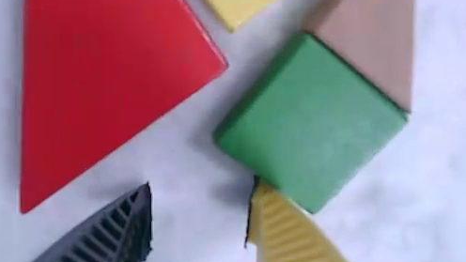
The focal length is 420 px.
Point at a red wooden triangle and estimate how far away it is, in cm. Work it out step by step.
Position in the image: (96, 59)
Edge pixels: (24, 54), (224, 59)
Size in the image = √((224 - 24)² + (59 - 54)²) = 200 px
Real size ≈ 4.8 cm
Distance from the camera = focal length · real size / size in the image = 420 · 4.8 / 200 = 10.1 cm
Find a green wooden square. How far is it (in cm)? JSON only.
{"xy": [312, 118], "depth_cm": 10.5}
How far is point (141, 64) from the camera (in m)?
0.102
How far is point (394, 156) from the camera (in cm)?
12.0
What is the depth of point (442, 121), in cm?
11.7
